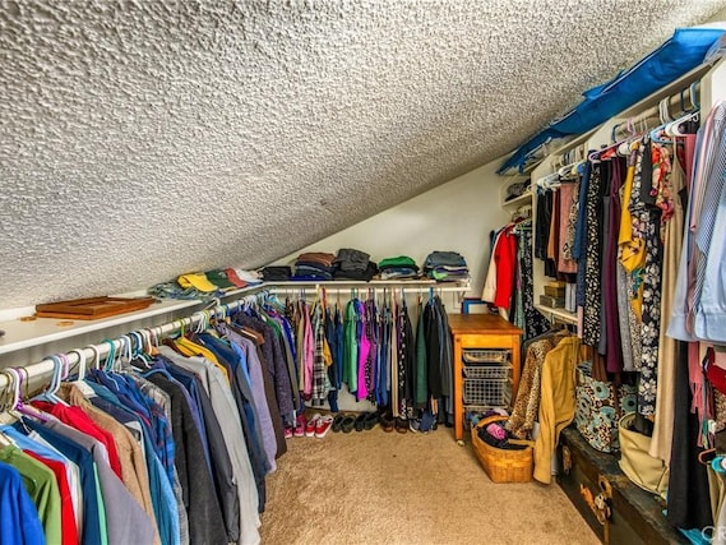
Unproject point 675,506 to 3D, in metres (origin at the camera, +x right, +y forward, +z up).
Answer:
(0.97, 1.09, -0.72)

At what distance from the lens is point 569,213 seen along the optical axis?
5.40 feet

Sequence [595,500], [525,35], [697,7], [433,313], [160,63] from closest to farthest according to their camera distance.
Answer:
1. [160,63]
2. [525,35]
3. [697,7]
4. [595,500]
5. [433,313]

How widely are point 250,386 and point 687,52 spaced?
187 centimetres

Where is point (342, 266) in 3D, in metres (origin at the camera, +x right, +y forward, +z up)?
(-0.15, 2.63, 0.05)

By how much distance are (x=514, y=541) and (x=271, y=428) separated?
1177mm

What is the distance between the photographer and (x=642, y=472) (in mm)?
1361

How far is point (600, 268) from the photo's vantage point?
4.56 feet

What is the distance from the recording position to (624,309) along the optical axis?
1.27m

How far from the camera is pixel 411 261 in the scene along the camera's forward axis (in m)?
2.68

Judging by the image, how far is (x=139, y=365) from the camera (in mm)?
1173

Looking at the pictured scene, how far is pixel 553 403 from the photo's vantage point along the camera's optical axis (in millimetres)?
1863

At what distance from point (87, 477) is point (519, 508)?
72.0 inches

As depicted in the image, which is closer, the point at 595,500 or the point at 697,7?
the point at 697,7

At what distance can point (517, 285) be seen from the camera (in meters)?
2.51

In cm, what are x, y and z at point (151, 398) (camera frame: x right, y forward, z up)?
(-60, 101, -36)

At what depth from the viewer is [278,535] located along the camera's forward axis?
64.4 inches

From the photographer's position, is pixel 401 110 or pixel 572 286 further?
pixel 572 286

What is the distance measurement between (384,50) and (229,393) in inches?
45.4

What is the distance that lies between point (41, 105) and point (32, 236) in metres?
0.45

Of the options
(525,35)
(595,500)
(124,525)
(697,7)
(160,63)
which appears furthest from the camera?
(595,500)

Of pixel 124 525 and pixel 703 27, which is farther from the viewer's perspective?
pixel 703 27

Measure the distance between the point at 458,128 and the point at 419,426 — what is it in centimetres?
197
